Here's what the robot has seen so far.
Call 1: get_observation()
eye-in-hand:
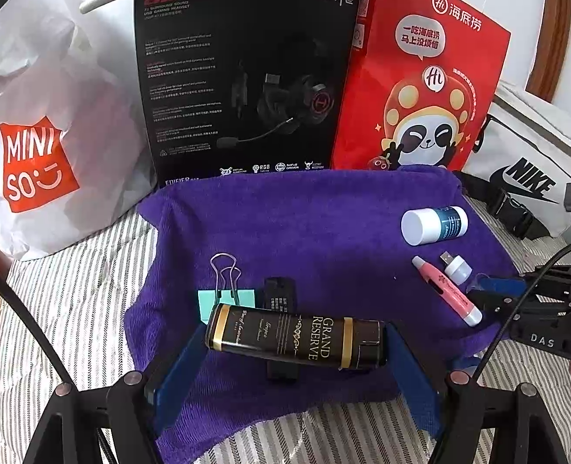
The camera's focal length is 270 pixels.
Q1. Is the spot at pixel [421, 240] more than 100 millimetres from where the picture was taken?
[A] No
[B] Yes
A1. [B] Yes

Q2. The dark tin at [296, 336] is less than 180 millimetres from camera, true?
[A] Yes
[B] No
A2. [A] Yes

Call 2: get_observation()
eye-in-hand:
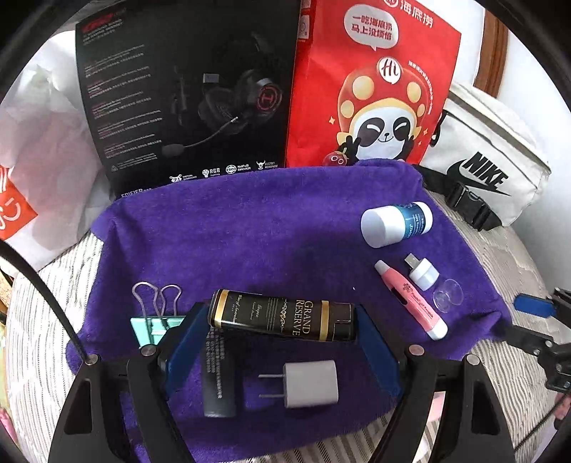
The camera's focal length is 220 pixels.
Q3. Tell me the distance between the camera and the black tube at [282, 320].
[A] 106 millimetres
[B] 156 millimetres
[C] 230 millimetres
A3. [A] 106 millimetres

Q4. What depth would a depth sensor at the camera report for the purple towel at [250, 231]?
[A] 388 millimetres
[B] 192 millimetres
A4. [B] 192 millimetres

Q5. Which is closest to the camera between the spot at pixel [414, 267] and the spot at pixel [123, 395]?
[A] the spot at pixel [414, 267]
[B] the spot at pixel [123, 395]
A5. [B] the spot at pixel [123, 395]

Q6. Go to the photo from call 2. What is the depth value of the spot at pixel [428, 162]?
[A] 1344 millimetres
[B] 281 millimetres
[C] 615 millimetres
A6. [B] 281 millimetres

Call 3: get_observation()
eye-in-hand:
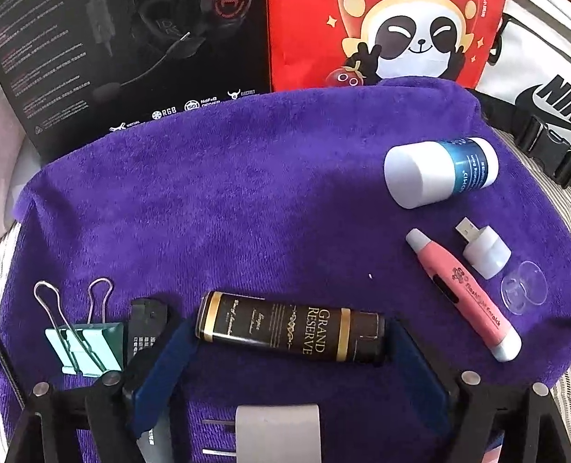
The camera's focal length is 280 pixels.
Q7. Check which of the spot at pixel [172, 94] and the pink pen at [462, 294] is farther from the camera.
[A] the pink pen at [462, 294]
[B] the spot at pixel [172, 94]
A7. [B] the spot at pixel [172, 94]

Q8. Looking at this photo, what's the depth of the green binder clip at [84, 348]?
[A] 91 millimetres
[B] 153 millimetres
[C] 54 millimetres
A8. [A] 91 millimetres

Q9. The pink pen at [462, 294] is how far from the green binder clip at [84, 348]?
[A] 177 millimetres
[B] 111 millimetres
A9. [A] 177 millimetres

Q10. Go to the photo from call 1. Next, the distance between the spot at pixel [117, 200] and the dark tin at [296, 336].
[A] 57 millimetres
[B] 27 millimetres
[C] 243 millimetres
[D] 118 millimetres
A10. [C] 243 millimetres

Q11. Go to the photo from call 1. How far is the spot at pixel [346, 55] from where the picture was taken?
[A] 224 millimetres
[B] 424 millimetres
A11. [A] 224 millimetres

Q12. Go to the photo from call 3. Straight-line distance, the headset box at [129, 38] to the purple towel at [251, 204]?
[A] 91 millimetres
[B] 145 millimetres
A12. [B] 145 millimetres

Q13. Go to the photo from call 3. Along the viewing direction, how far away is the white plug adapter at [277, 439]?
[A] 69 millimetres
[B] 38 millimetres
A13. [A] 69 millimetres

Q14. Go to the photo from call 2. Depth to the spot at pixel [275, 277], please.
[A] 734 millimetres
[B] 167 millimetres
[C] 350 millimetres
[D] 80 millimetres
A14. [B] 167 millimetres

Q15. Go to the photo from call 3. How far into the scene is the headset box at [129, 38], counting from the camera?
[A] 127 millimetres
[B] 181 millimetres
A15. [A] 127 millimetres

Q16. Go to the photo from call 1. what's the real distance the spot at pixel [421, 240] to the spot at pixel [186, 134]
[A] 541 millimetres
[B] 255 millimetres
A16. [B] 255 millimetres

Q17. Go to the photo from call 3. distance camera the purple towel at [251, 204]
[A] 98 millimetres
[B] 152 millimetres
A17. [B] 152 millimetres

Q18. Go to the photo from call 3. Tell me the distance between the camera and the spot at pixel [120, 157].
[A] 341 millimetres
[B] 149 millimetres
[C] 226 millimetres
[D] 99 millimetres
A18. [B] 149 millimetres

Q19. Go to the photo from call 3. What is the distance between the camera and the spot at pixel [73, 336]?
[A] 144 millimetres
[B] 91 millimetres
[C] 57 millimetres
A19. [B] 91 millimetres

